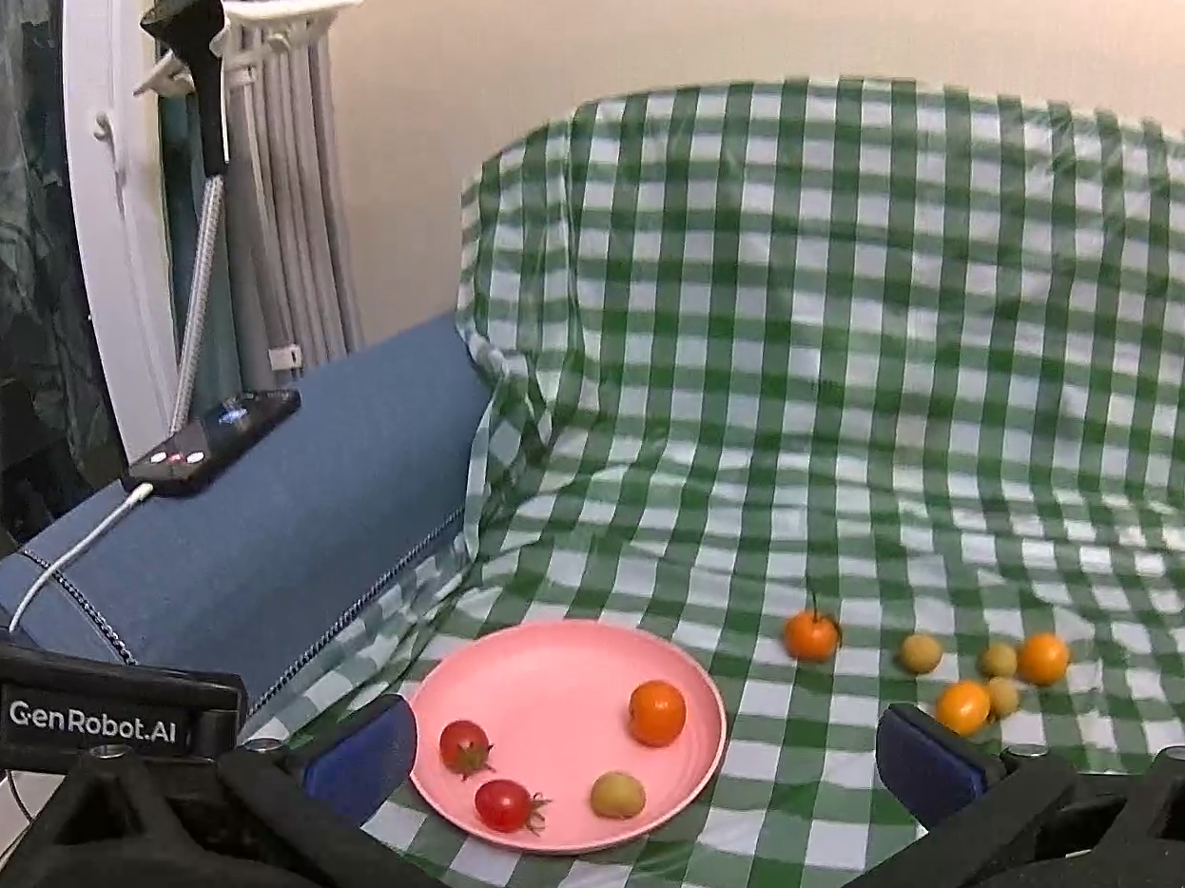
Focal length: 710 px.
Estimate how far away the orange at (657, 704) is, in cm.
44.1
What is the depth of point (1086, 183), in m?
0.58
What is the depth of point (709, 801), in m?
0.39
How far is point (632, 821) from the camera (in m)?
0.37
